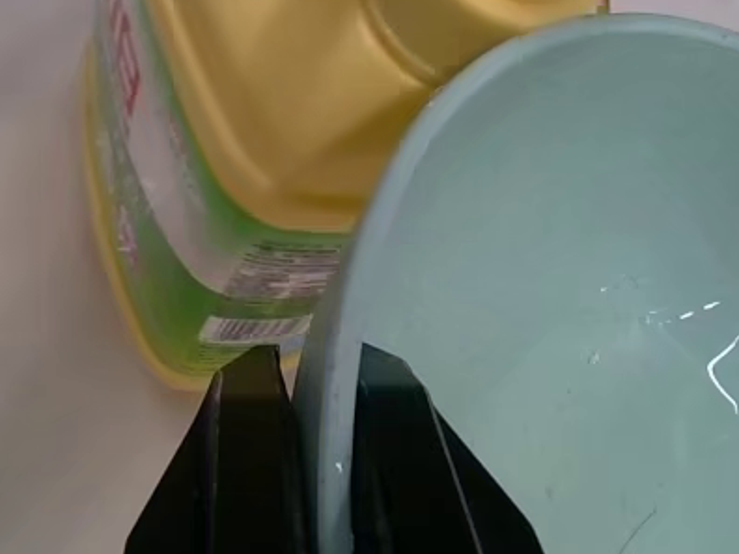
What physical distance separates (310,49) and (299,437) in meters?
0.07

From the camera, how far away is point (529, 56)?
0.10m

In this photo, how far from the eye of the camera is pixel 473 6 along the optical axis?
0.11 metres

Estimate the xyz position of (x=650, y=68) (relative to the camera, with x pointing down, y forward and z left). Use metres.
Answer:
(-0.032, 0.121, -0.043)

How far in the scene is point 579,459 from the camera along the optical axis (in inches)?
5.54

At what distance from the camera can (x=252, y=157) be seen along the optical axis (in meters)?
0.13

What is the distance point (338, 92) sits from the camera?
0.12 m

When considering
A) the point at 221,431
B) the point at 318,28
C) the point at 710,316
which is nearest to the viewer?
the point at 221,431

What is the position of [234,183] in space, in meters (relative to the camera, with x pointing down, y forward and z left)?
(-0.017, 0.131, 0.024)

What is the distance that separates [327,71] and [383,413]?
63mm

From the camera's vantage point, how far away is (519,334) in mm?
137

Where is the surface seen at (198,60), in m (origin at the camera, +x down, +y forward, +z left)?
(-0.038, 0.128, 0.030)

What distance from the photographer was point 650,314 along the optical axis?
151mm

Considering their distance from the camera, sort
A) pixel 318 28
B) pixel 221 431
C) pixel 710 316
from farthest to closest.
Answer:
pixel 710 316 → pixel 318 28 → pixel 221 431

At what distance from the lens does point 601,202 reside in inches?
5.48

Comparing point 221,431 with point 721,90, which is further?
point 721,90

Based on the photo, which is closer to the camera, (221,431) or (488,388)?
(221,431)

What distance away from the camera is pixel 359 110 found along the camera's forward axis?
12.0 cm

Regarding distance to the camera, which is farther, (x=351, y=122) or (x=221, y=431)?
(x=351, y=122)

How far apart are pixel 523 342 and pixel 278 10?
7.2 cm
